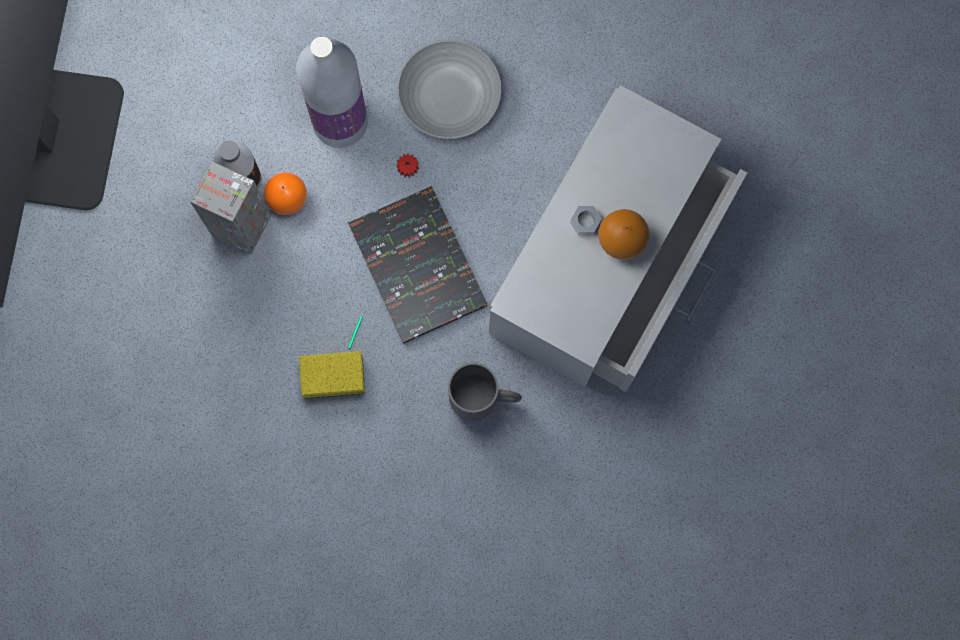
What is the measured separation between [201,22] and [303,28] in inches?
6.49

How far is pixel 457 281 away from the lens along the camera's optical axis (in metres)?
2.34

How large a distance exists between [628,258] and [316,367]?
505 mm

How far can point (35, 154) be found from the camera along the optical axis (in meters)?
2.38

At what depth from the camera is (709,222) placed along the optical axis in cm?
225.1

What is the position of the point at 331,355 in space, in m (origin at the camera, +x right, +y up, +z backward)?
(-0.225, -0.054, -2.300)

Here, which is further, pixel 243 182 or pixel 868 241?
pixel 868 241

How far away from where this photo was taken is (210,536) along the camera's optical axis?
227.5 centimetres

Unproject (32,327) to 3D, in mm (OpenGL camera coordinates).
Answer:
(-690, -12, -2339)

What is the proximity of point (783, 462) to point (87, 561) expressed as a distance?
105.9 centimetres

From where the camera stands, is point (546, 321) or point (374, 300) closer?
point (546, 321)

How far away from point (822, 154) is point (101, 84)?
1151 mm

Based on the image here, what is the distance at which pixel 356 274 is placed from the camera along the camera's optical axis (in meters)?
2.36

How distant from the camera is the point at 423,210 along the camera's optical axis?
2.37 meters

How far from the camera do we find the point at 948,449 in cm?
231.0

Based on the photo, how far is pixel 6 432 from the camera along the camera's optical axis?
2305 millimetres
